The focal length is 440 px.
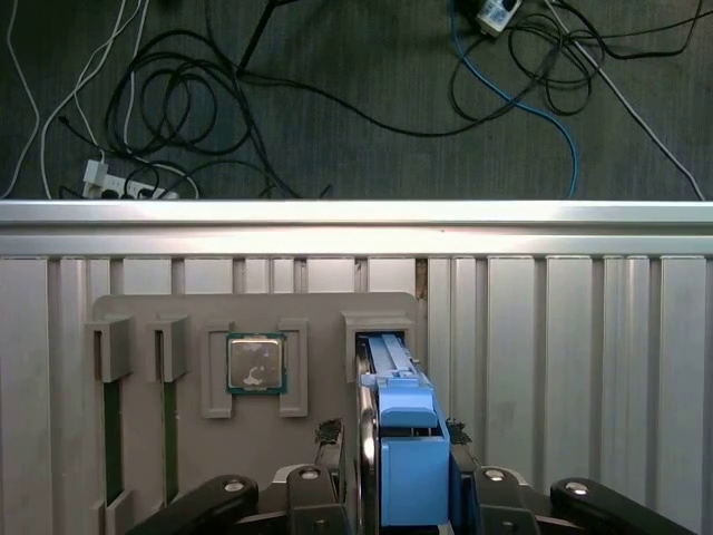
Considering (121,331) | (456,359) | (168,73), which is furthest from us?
(168,73)

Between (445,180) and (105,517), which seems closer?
(105,517)

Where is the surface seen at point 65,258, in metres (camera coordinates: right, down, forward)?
(-0.189, -0.010, 0.283)

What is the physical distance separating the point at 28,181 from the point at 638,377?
1.34 metres

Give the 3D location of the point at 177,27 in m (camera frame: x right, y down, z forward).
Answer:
(-0.450, -0.619, 1.099)

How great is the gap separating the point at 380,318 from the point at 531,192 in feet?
3.30

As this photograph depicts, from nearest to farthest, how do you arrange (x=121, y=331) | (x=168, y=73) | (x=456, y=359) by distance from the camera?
1. (x=121, y=331)
2. (x=456, y=359)
3. (x=168, y=73)

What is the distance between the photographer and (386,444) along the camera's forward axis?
0.411 ft

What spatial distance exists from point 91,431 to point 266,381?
12.2 cm

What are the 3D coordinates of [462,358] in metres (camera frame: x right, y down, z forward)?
(0.071, 0.056, 0.291)

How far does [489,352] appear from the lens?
0.29 m

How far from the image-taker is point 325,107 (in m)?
1.11

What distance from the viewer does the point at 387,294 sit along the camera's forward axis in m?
0.28

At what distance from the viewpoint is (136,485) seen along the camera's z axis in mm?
277

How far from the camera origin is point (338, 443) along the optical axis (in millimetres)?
130

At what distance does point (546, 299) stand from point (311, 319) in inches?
6.13

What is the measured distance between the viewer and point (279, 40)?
1.10 meters

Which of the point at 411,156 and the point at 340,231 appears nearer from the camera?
the point at 340,231

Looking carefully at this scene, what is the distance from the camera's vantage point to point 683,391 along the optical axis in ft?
0.97

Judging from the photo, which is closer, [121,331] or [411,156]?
[121,331]

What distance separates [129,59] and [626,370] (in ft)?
4.13

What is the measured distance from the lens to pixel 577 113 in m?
1.13

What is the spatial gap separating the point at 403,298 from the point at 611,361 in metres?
0.15
